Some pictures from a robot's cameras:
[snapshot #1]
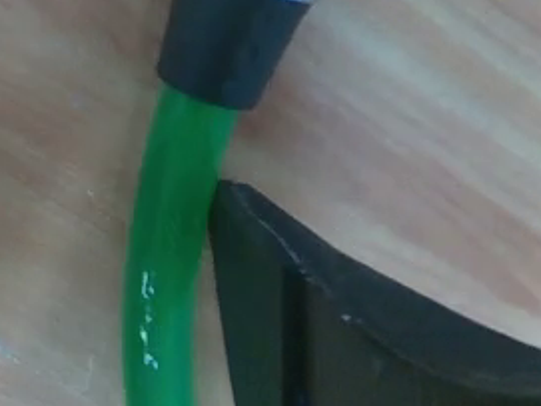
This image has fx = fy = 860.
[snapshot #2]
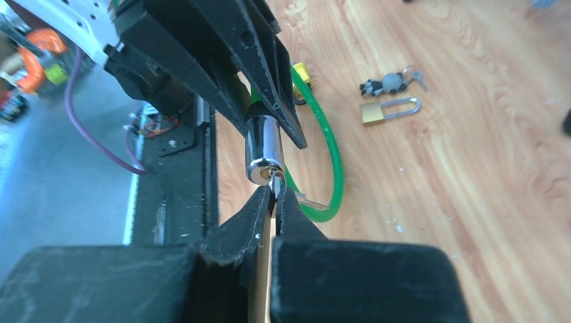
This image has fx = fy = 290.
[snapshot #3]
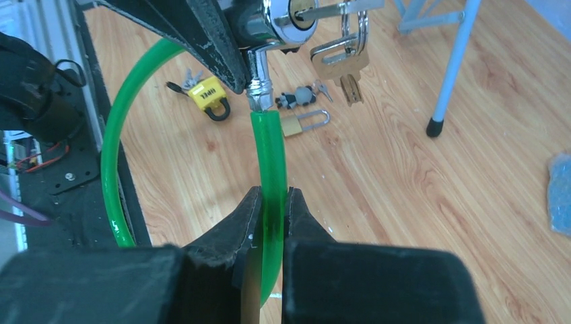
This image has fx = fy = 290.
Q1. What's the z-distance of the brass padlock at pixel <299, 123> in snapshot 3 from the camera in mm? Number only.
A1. 419

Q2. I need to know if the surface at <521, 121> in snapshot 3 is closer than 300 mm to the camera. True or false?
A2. False.

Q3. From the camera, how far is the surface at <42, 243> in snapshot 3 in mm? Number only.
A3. 360

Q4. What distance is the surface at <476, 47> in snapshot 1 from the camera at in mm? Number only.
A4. 154

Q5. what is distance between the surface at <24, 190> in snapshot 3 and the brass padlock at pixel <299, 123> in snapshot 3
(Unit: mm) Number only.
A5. 386

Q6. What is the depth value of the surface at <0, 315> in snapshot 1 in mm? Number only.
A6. 155

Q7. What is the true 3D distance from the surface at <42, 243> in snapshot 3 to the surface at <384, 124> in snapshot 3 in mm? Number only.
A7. 478

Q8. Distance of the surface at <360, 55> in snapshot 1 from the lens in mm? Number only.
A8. 151

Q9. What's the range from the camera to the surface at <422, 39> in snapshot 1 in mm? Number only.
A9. 152

